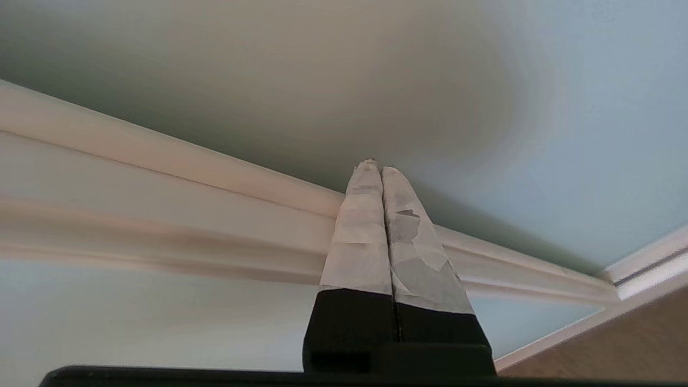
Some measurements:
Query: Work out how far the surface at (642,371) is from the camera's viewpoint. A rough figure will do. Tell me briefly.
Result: Somewhere near 20 in.
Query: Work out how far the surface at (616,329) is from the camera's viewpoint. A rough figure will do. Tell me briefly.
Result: Somewhere near 21 in.
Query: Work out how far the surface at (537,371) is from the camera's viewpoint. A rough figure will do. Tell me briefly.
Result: Somewhere near 23 in.
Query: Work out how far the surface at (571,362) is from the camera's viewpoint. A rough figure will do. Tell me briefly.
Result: Somewhere near 23 in.
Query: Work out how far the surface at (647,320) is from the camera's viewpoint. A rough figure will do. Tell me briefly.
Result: Somewhere near 21 in.
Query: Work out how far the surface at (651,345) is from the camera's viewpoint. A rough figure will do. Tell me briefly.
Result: Somewhere near 20 in.
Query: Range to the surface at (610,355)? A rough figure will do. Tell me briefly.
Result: I'd estimate 21 in.
